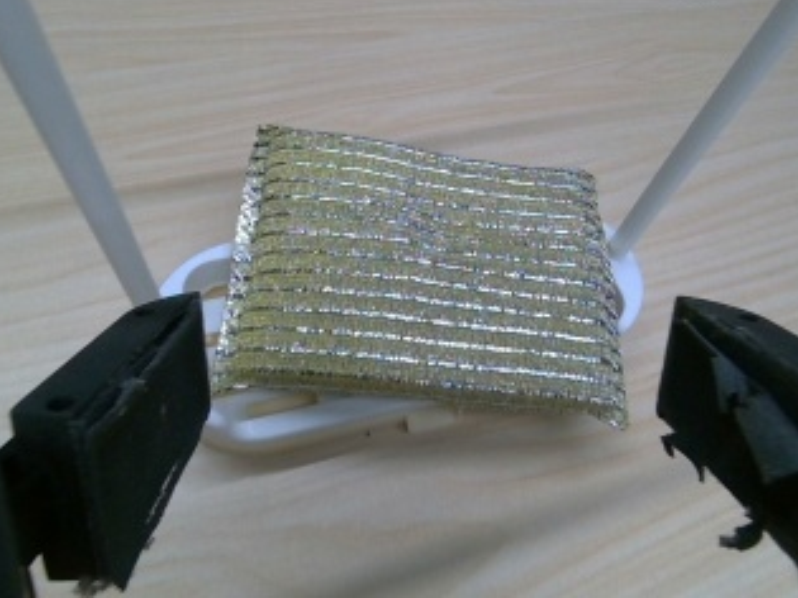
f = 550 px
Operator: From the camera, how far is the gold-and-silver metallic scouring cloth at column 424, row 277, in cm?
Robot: 17 centimetres
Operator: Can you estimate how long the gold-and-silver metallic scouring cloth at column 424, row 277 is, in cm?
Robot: 13 centimetres
